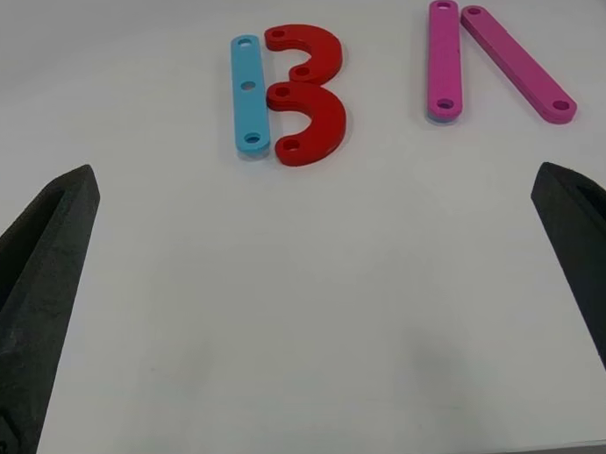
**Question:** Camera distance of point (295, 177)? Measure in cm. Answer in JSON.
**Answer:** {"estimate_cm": 30.8}

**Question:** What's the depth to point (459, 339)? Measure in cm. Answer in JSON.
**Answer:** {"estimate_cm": 24.0}

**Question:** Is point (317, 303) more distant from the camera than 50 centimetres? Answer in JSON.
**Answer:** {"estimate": false}

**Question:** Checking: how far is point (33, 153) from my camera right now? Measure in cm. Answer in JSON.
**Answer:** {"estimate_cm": 33.8}

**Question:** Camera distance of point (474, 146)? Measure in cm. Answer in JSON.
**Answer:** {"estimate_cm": 31.3}

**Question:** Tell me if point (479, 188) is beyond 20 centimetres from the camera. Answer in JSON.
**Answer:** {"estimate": true}

